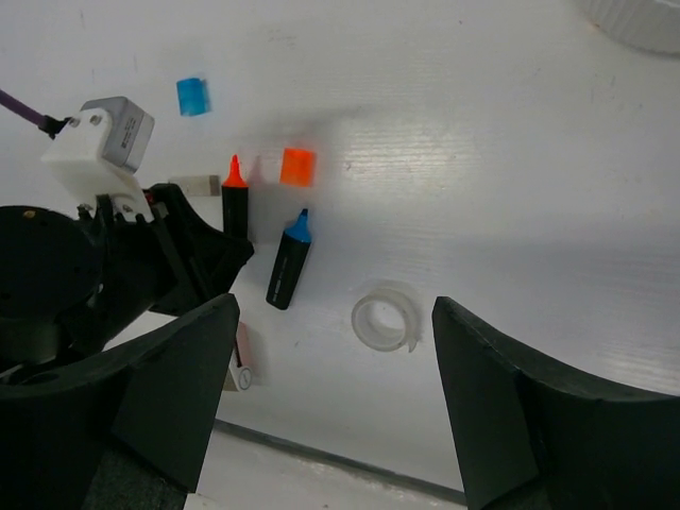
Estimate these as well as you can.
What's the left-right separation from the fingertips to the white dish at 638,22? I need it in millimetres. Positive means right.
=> +161
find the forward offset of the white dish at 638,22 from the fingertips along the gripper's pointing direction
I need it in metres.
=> 0.159
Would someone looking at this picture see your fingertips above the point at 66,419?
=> yes
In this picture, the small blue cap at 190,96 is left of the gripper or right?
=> left
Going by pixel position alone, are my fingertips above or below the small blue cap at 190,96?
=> below
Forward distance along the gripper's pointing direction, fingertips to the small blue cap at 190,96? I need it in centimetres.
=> 28.0
